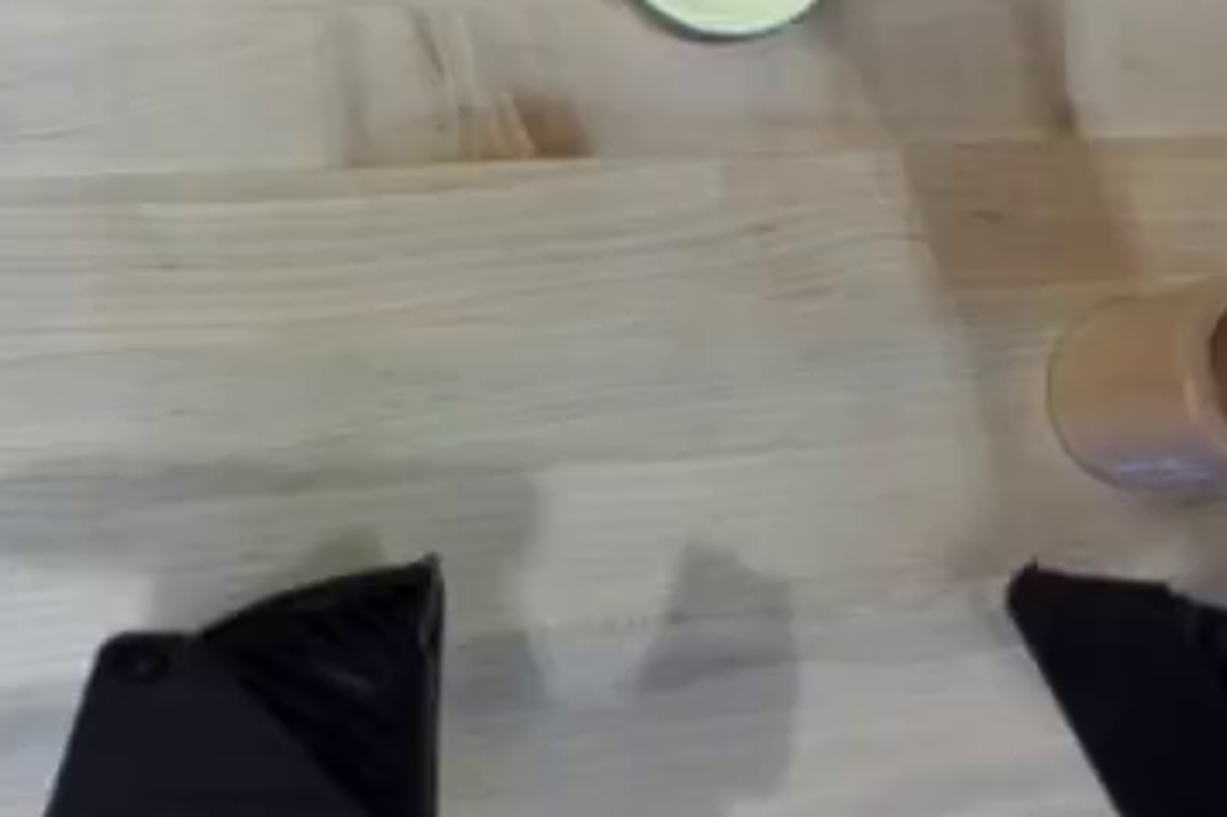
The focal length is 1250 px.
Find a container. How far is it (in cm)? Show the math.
Location: (1201, 387)
Endpoints: (1178, 283), (1223, 488)
Apparent size = sqrt((1223 - 1178)^2 + (488 - 283)^2) = 210 px
Actual size ≈ 6.0 cm
Depth = focal length * actual size / apparent size = 1250 * 6.0 / 210 = 35.7 cm
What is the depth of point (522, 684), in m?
0.364
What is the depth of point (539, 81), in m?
0.370
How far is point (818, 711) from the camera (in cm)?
38.1
